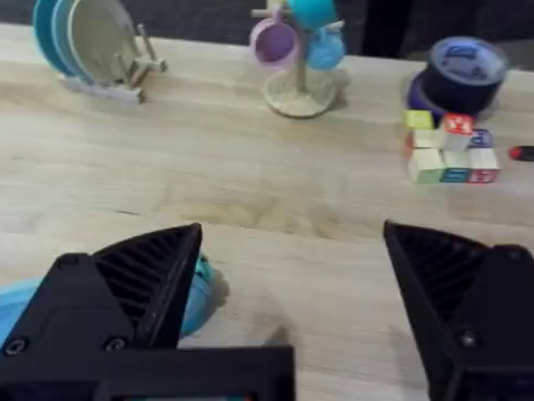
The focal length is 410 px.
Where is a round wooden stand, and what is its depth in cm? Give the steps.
Location: (298, 104)
Endpoints: (264, 93), (336, 93)
Size in the image = 336 - 264 = 72 px
Real size ≈ 10.0 cm
Distance = focal length * real size / size in the image = 410 * 10.0 / 72 = 56.9 cm
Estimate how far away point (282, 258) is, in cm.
43.6
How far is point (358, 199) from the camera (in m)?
0.47
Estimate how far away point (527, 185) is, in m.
0.48
